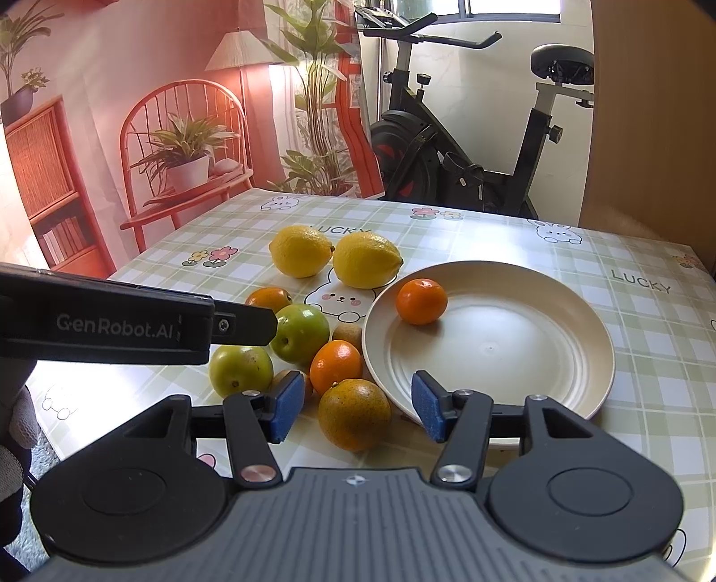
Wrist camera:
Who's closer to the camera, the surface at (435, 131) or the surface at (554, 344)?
The surface at (554, 344)

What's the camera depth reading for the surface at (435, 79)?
About 46.9 inches

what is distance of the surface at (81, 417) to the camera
About 8.0 inches

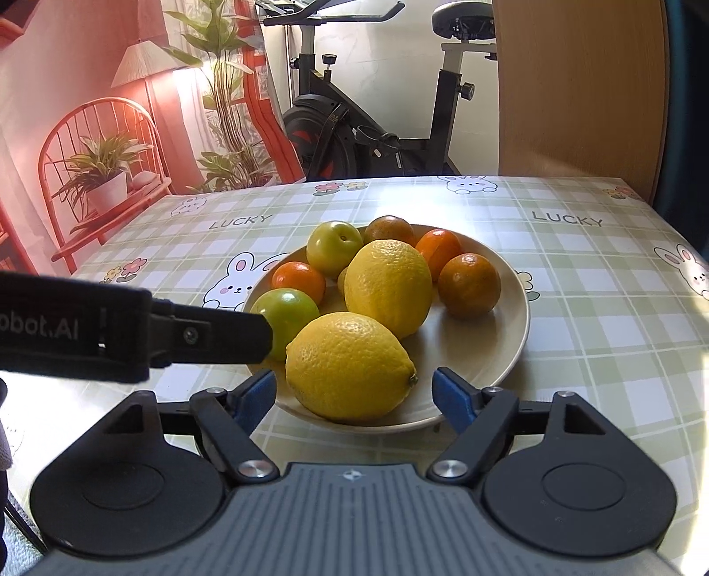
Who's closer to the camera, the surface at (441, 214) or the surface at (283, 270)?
The surface at (283, 270)

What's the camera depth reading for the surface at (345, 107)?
About 40.0 inches

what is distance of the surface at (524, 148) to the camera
About 19.4 inches

